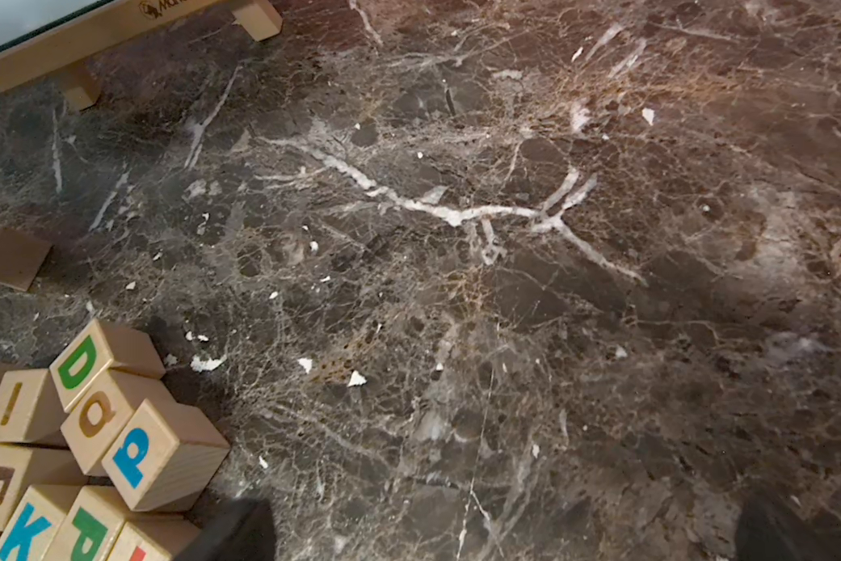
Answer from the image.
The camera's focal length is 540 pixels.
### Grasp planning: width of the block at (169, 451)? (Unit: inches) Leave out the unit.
1.5

